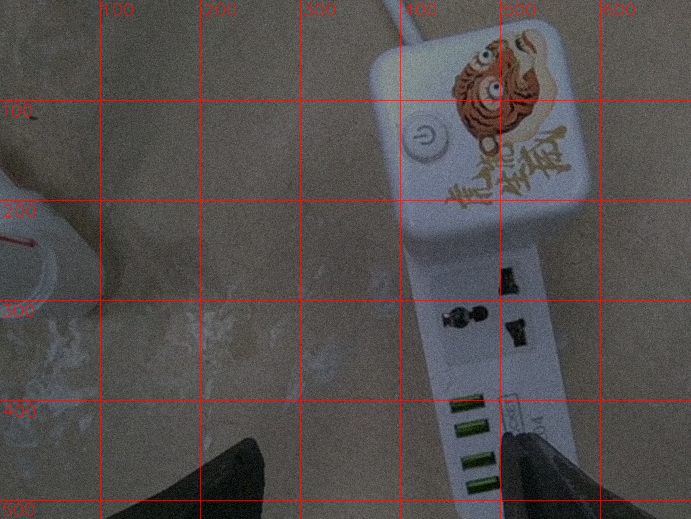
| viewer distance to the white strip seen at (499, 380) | 24.3 centimeters |
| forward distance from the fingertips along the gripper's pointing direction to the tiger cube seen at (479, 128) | 8.3 centimeters |
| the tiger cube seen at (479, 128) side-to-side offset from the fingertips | right: 2.3 centimeters |
